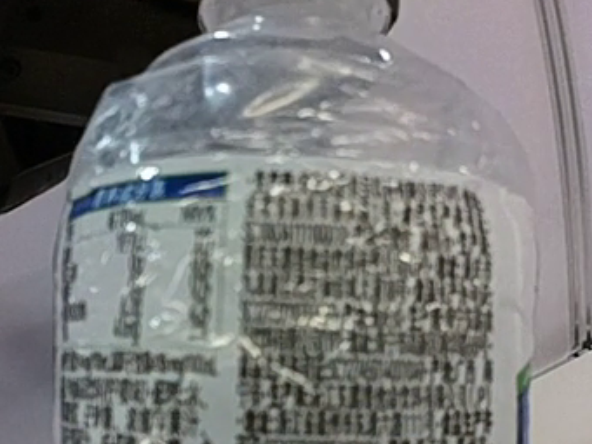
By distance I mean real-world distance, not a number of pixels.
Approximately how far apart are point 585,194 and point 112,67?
2.553 feet

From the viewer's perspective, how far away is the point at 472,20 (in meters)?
0.722

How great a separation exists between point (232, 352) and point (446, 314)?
2.1 centimetres

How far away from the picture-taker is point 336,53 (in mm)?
67

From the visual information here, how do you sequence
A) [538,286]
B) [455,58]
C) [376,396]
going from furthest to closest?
[538,286] → [455,58] → [376,396]

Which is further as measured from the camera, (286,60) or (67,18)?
(67,18)

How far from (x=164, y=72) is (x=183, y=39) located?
146 mm

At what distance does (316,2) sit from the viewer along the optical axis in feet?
0.286

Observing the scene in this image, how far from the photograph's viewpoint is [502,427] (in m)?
0.054

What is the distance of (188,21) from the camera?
8.02 inches

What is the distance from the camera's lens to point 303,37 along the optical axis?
0.225 ft

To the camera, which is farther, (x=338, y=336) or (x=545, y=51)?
(x=545, y=51)

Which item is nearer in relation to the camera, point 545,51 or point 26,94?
point 26,94

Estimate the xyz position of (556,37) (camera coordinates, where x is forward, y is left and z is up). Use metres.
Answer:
(0.754, -0.362, 0.264)

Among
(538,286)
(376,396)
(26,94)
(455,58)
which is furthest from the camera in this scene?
(538,286)

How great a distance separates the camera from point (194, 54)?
0.068 meters

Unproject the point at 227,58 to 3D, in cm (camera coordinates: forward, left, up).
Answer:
(6.5, 0.8, 1.9)

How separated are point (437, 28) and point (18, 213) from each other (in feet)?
1.768

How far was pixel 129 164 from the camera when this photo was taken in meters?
0.057

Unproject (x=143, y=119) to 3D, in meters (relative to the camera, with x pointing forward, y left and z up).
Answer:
(0.061, 0.016, 0.011)

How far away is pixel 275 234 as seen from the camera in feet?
0.177
